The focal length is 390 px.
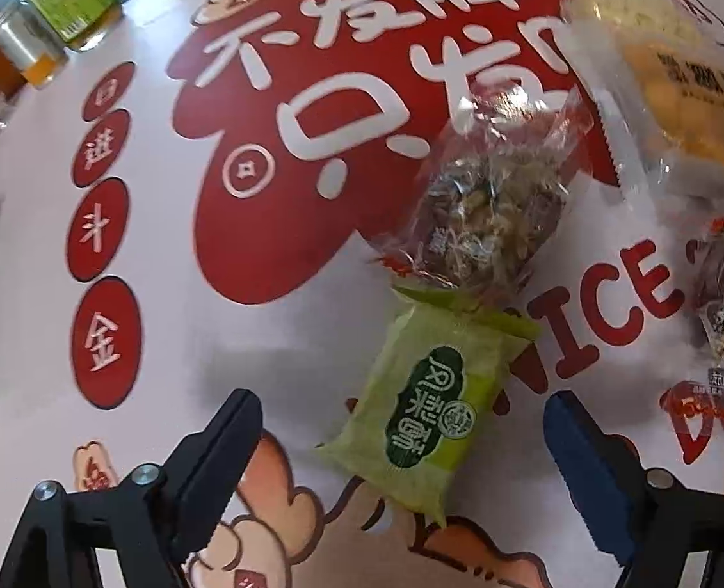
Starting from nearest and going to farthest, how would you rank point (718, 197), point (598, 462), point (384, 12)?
point (598, 462)
point (718, 197)
point (384, 12)

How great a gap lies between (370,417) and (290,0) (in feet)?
0.858

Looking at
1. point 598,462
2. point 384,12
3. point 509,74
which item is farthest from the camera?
point 384,12

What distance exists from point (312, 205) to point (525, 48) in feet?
0.458

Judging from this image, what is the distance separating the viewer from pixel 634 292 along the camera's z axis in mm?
121

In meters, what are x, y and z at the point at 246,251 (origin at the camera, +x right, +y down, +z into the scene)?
(-0.047, -0.017, 0.154)

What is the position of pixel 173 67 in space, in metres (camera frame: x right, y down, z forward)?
(-0.130, -0.149, 0.210)

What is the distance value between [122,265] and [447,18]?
21.7 centimetres

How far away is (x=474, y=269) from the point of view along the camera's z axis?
11.0 centimetres

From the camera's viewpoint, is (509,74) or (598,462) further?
(509,74)

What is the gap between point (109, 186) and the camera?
186mm

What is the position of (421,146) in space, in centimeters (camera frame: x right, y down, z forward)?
(2.4, -6.1, 15.4)

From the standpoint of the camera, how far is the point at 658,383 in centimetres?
11.0

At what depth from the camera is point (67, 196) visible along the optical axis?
19.4 cm

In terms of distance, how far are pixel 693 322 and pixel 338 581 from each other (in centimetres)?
16.5

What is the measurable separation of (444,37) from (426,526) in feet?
0.734

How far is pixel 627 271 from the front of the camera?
4.88 inches

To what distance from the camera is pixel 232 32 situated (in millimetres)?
210

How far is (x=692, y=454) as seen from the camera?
3.88 inches

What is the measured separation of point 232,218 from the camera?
0.160 metres

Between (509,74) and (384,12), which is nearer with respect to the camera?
(509,74)

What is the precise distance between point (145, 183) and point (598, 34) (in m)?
0.230
